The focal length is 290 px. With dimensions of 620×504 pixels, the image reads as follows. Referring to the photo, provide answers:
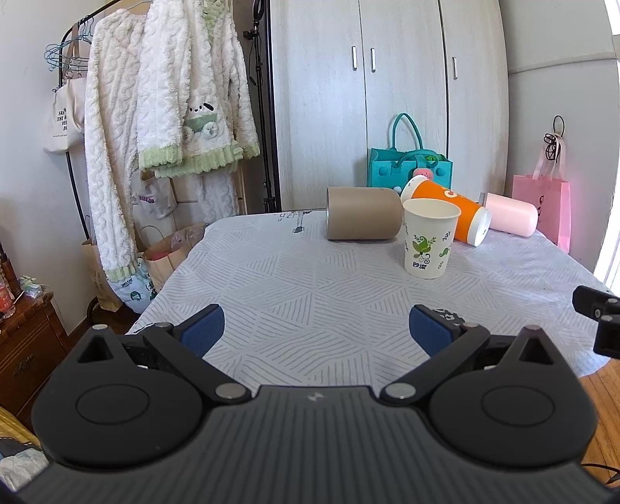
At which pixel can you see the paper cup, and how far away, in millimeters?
[428, 240], 294 millimeters

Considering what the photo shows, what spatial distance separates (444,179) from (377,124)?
338mm

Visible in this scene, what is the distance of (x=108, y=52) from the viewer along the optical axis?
584mm

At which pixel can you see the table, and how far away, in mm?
[310, 295], 299 mm

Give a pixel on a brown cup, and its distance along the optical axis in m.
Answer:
(362, 219), 0.389 m

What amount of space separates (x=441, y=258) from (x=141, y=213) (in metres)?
1.397

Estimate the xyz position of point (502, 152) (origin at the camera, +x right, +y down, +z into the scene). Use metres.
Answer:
(0.886, -0.412, 1.100)

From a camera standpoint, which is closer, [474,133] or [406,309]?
[406,309]

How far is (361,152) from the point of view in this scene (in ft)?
3.555

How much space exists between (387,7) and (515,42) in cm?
62.6

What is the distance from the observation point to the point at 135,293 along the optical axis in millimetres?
1035

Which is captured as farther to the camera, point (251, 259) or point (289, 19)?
point (289, 19)

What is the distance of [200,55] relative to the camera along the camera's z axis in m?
0.644

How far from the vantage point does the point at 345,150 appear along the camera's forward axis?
107.9cm

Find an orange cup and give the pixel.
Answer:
[443, 196]

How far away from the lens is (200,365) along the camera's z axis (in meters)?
0.069

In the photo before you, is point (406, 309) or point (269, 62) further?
point (269, 62)

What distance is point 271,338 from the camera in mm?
240

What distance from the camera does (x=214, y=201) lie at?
1.095m

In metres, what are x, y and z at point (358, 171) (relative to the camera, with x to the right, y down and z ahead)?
(0.176, -0.270, 1.113)

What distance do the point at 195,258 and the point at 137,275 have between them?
2.866ft

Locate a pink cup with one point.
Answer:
(510, 213)
